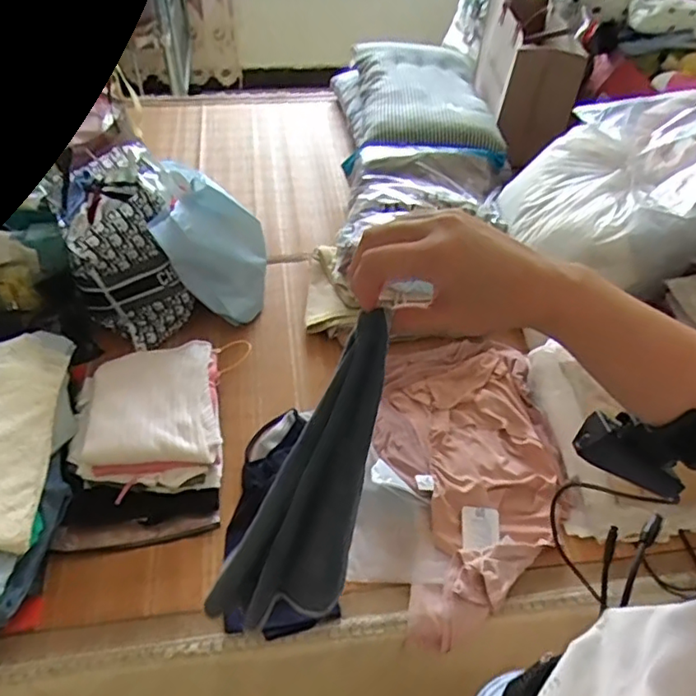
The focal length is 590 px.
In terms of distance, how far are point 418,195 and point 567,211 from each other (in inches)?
14.49

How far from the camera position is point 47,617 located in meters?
0.906

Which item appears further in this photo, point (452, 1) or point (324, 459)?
point (452, 1)

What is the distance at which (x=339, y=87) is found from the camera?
2111mm

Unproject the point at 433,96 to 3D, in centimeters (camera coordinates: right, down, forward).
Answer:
(27.0, -79.7, 188.6)

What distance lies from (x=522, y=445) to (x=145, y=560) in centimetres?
70.6

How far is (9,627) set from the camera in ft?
2.917

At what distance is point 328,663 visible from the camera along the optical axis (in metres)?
0.942

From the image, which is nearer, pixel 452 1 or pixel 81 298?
pixel 81 298

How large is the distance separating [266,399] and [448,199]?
0.722 m

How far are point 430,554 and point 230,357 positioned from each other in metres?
0.594

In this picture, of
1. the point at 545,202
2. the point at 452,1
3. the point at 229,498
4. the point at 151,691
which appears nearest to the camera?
the point at 151,691

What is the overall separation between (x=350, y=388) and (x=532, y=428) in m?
0.835

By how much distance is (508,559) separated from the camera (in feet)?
3.239

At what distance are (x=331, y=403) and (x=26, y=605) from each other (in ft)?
2.562

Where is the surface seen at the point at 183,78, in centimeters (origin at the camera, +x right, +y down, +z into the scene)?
(-66.3, -108.3, 239.0)

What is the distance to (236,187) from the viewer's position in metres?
1.706

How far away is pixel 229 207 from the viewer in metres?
1.297

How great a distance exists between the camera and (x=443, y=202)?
1.552m

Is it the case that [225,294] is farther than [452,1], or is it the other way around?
[452,1]

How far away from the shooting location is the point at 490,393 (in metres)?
1.223

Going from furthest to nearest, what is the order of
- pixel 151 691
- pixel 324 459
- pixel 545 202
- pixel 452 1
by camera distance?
pixel 452 1, pixel 545 202, pixel 151 691, pixel 324 459

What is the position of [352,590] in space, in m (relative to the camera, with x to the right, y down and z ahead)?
(0.007, 0.392, 0.963)
